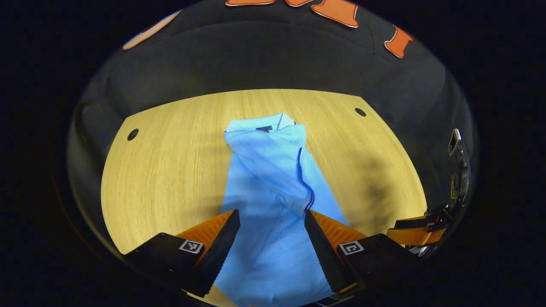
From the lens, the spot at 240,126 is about 32.5 cm away.
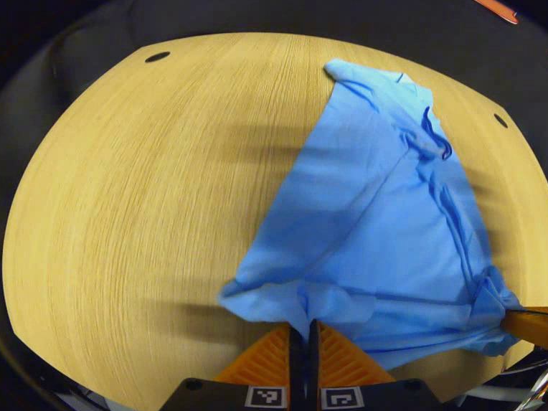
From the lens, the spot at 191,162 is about 23.2 cm away.
